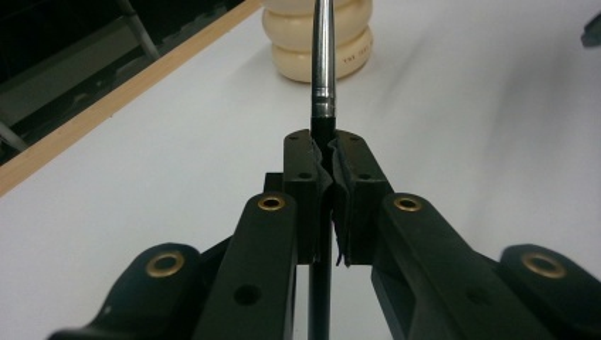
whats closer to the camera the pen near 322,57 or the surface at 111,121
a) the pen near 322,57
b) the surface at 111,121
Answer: a
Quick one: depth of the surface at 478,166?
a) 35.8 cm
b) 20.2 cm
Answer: b
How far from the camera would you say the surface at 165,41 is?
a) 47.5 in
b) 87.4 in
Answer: b
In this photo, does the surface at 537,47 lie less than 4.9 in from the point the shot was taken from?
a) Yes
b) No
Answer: b
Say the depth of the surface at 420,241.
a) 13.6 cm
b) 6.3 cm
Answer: b
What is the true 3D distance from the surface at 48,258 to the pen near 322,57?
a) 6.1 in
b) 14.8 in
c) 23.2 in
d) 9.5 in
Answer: d
